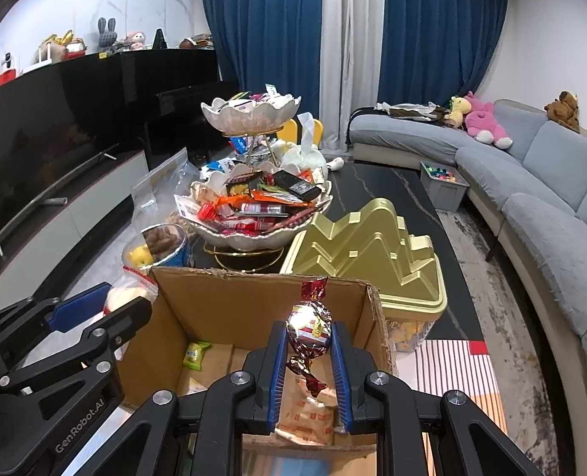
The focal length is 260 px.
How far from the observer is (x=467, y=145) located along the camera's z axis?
1389 millimetres

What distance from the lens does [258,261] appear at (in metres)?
0.481

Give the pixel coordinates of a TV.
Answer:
(30,146)

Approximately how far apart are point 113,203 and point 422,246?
1.534m

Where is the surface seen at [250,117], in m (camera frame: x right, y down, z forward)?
(-0.076, -0.208, 0.411)

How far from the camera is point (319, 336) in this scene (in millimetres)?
108

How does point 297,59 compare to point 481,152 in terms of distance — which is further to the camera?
point 297,59

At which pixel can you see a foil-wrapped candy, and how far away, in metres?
(309, 331), 0.109 metres

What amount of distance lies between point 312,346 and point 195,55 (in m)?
2.604

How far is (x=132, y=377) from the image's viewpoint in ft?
0.626

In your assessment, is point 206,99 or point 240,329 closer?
point 240,329

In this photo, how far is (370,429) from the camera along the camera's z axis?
0.201 feet

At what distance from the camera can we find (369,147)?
164.0 cm

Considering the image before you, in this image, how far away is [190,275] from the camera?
0.825 feet

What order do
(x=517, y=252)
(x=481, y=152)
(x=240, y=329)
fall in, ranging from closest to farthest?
1. (x=240, y=329)
2. (x=517, y=252)
3. (x=481, y=152)

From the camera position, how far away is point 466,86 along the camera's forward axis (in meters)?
1.764

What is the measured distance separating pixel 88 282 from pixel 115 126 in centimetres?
104.1

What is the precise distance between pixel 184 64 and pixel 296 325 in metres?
2.440

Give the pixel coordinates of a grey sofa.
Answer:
(558, 205)

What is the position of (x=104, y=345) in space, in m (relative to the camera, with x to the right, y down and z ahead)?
(-0.089, 0.047, 0.090)
